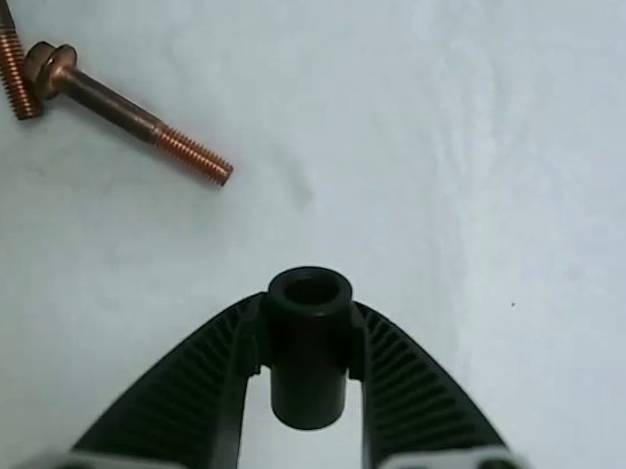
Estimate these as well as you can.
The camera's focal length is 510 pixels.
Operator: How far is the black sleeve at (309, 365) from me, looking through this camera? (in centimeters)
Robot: about 12.8 centimeters
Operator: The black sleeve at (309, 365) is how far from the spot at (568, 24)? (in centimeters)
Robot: about 14.4 centimeters
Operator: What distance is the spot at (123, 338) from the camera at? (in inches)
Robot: about 8.1 inches
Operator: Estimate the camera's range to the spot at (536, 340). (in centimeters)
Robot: about 19.8 centimeters
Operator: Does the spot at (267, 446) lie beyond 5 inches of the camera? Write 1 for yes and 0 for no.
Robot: 1
